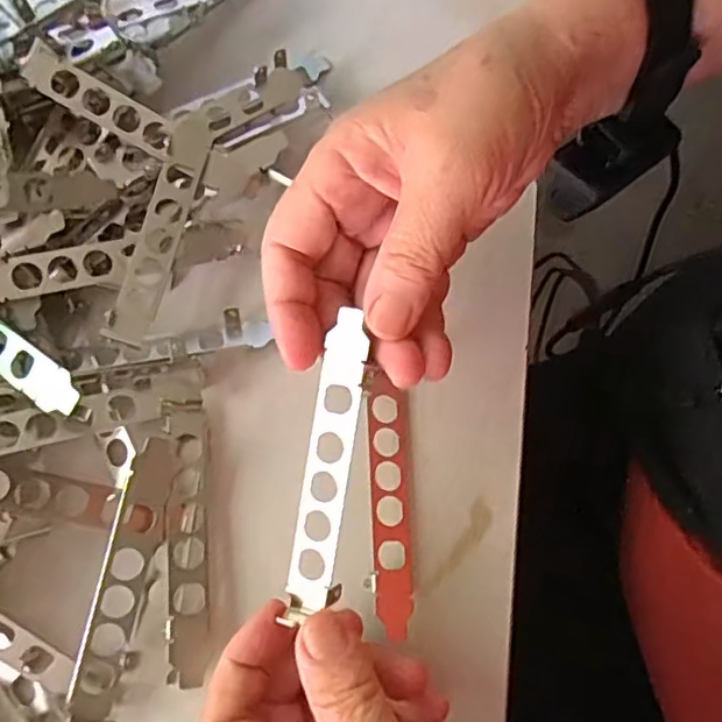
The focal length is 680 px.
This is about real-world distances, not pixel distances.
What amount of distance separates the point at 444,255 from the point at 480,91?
5.7 cm

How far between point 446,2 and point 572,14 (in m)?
0.145

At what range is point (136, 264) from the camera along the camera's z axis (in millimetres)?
318

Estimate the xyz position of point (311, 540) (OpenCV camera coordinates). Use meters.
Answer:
(-0.019, 0.071, 0.265)

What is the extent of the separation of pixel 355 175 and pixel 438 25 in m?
0.171

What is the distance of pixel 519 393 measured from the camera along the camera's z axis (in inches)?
12.88

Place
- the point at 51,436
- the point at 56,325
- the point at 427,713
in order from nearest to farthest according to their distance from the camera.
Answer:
the point at 427,713
the point at 51,436
the point at 56,325

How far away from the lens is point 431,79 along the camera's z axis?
246mm

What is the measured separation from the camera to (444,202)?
234 millimetres

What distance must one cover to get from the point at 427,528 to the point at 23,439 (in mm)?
183

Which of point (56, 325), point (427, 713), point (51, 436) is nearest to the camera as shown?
point (427, 713)

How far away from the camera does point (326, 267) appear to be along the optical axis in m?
0.276

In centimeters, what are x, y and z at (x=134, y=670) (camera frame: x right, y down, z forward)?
(-9.5, 13.0, 28.5)

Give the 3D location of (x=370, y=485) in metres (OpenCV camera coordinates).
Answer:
(0.004, 0.056, 0.306)

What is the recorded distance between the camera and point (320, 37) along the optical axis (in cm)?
37.3

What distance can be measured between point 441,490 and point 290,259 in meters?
0.127

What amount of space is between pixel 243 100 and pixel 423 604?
0.866 feet

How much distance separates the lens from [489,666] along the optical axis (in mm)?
295

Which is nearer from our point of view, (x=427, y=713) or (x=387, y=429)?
(x=427, y=713)

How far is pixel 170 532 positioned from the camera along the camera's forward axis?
11.83 inches

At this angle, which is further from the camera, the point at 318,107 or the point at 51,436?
the point at 318,107

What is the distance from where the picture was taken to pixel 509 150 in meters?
0.236

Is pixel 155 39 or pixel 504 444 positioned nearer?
pixel 504 444
